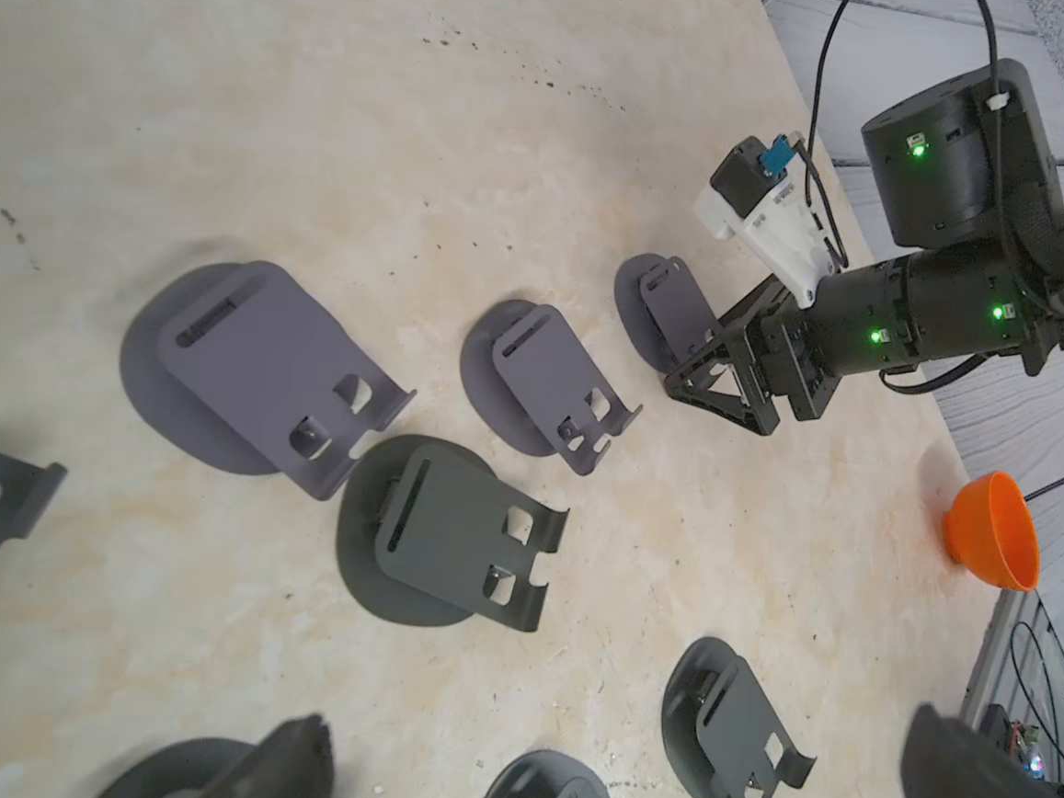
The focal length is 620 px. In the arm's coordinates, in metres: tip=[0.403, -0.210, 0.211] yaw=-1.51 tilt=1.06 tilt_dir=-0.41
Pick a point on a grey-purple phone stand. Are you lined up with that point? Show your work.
Grey-purple phone stand: at (658, 310)
Spot straight below the gripper: (282, 705)
Gap right in the picture ≈ 0.185 m
Gap up in the picture ≈ 0.217 m
Picture right, in the arm's axes = (cos(yaw), sin(yaw)) = (cos(-1.51), sin(-1.51)) = (0.061, -0.998)
Picture up, in the arm's axes = (-sin(yaw), cos(yaw)) = (0.998, 0.061)
Move = gap right × picture right + gap up × picture up = 0.185 × (0.061, -0.998) + 0.217 × (0.998, 0.061) = (0.228, -0.171) m
New position = tip + move = (0.403, -0.210) + (0.228, -0.171) = (0.631, -0.381) m
Distance to move = √(0.228² + (-0.171)²) = 0.285 m
Lined up (within 0.02 m)? 0.285 ≥ 0.02, so no
